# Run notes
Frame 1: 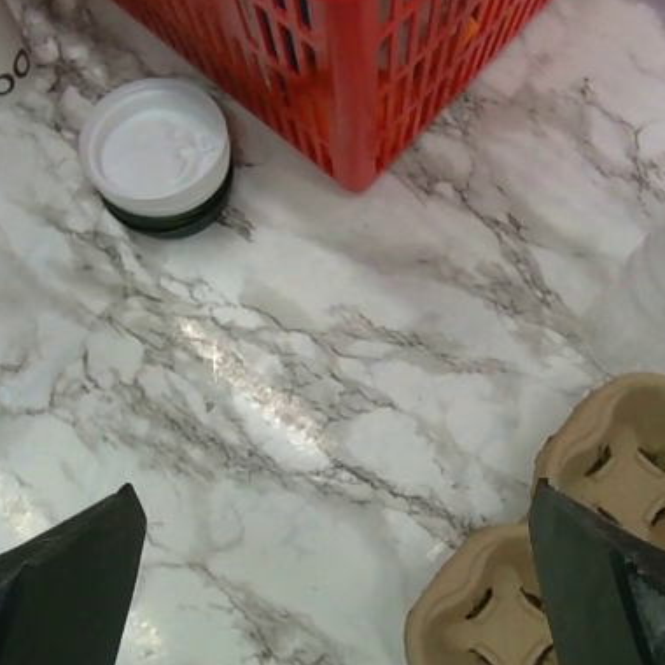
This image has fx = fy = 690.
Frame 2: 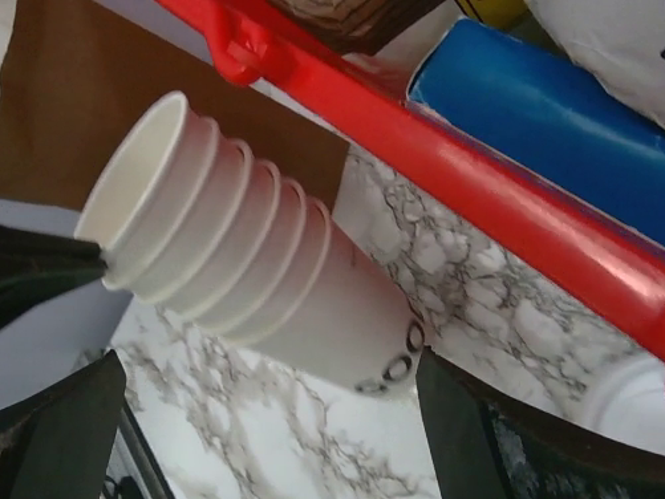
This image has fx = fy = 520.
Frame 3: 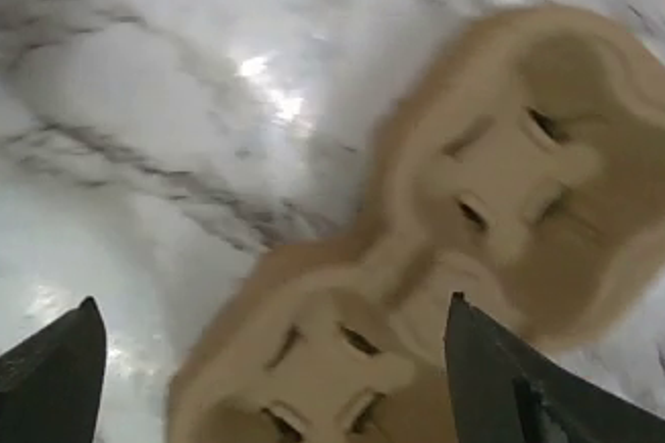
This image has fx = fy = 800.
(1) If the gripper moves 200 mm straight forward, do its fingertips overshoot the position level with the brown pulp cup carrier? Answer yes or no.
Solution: yes
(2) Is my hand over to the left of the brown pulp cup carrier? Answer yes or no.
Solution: yes
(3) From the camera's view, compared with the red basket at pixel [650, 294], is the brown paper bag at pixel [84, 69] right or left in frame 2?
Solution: left
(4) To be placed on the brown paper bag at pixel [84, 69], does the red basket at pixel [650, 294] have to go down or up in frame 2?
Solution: up
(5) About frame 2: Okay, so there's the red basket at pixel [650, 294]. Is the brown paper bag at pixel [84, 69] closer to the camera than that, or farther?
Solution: farther
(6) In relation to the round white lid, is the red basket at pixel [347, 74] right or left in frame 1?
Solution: right
